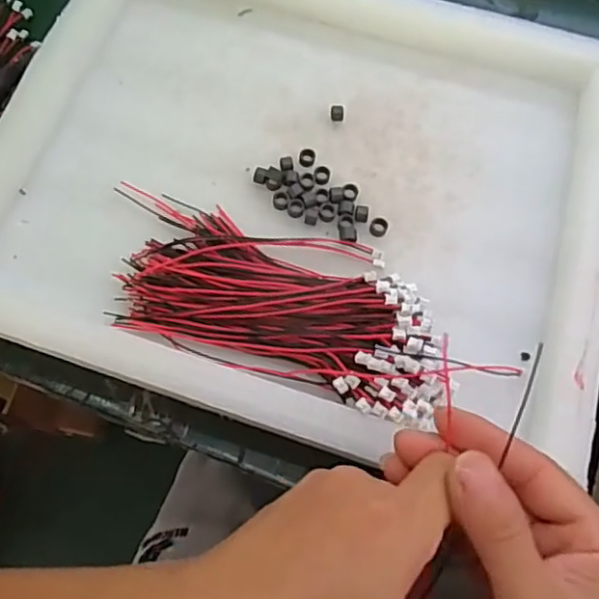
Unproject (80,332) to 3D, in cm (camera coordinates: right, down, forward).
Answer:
(-11.5, 1.5, 31.9)

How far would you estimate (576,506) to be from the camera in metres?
0.249

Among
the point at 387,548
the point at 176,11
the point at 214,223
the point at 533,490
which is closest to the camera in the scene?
the point at 387,548

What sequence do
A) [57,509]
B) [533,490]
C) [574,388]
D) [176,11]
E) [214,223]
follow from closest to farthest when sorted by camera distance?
[533,490], [574,388], [214,223], [176,11], [57,509]

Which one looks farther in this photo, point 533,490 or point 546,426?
point 546,426

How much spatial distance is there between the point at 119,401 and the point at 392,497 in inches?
6.99

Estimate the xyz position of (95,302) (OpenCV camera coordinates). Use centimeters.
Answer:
(-11.3, 0.0, 33.4)

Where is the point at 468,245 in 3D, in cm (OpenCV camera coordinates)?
(9.9, -3.5, 37.1)

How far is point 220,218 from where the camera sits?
0.362 metres

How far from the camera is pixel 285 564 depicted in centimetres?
22.5

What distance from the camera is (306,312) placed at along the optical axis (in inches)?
13.04

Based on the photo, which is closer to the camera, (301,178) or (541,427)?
(541,427)

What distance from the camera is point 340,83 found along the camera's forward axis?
0.400 meters

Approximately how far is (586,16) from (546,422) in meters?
0.304

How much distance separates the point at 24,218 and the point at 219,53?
16.7 cm

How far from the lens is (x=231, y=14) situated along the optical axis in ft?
1.330

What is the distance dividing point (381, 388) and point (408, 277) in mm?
80

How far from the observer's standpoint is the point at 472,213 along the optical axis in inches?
14.82

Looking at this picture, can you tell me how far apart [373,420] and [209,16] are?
0.938 ft

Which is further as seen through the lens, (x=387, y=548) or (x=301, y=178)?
(x=301, y=178)

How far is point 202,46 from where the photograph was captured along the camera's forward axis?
39.7 centimetres

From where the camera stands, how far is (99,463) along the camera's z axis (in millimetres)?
1023

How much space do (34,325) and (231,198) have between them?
0.133 m
